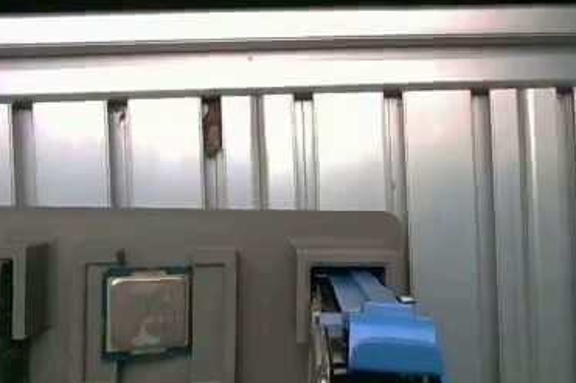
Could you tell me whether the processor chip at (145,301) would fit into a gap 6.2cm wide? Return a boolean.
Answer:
True
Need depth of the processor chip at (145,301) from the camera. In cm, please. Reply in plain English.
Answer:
24.8cm from the camera.
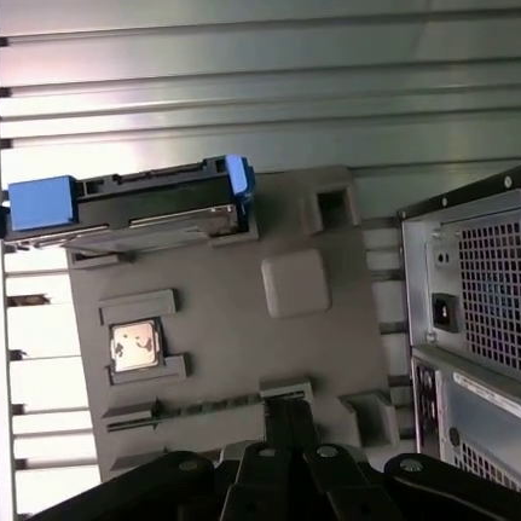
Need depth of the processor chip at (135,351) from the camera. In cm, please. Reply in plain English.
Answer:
33.7cm from the camera.
